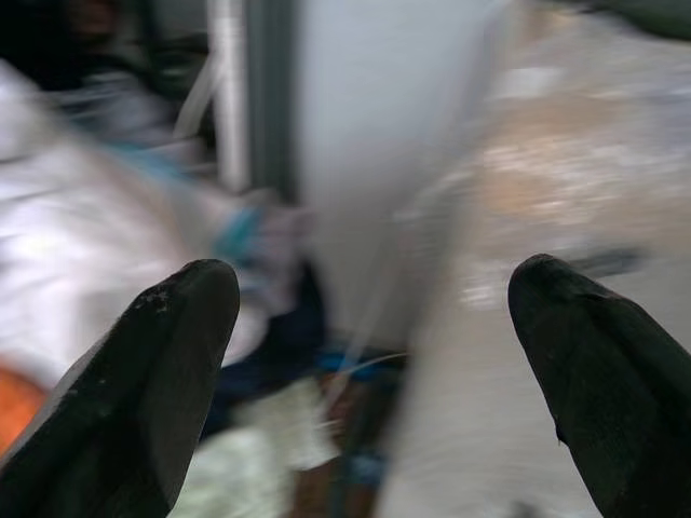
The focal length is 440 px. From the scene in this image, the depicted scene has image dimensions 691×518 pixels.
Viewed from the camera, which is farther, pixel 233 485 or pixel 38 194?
pixel 233 485

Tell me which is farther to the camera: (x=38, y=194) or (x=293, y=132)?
(x=293, y=132)

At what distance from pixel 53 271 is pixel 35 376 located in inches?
2.03

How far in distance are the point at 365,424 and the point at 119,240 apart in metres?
0.765

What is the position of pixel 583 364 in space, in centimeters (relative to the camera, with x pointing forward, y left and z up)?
(7.5, -4.0, -1.8)

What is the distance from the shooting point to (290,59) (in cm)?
81.9

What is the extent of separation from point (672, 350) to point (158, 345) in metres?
0.076

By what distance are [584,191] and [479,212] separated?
0.199 feet

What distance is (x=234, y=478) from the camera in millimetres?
293

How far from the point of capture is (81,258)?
0.686 feet

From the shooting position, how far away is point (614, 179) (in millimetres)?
249

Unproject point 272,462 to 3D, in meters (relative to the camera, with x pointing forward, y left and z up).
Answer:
(0.310, 0.057, -0.146)

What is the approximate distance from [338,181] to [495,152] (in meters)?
0.673

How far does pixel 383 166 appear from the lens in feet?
2.913

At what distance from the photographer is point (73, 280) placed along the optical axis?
20.6 cm

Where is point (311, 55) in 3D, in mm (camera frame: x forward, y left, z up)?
(818, 77, 381)

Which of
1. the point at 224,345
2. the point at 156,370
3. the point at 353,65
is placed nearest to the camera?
the point at 156,370

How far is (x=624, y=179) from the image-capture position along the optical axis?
0.247m

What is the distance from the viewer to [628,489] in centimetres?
6.5

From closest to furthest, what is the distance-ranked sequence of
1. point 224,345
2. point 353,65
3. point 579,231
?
point 224,345 → point 579,231 → point 353,65

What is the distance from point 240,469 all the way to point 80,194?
0.202 m

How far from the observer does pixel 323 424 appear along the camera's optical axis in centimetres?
46.7

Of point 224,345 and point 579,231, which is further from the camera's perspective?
point 579,231
